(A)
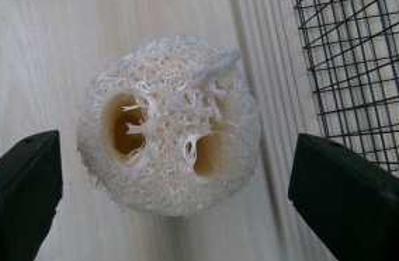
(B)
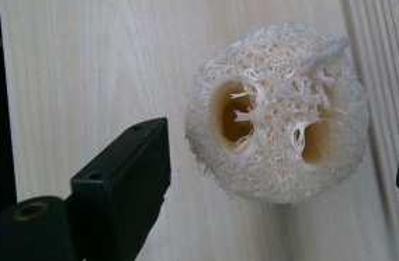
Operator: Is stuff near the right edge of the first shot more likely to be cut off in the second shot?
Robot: Yes.
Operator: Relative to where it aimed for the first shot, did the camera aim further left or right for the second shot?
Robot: Left.
